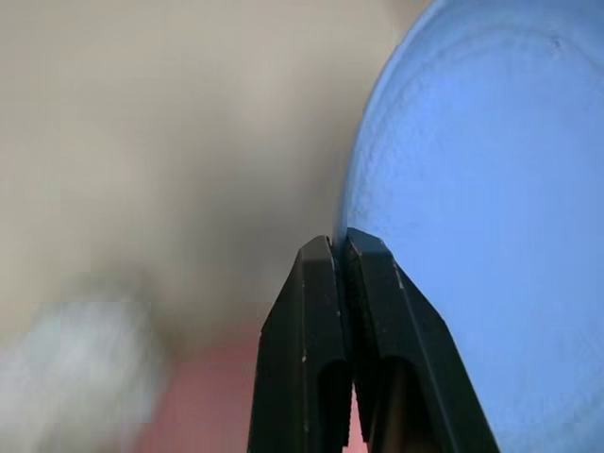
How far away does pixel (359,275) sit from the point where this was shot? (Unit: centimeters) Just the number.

7.3

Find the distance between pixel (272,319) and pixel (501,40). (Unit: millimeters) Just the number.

133

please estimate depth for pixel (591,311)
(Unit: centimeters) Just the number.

15.0

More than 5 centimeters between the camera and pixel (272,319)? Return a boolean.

true

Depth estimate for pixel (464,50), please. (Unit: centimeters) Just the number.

12.7

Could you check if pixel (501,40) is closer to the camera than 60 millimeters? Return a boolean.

false

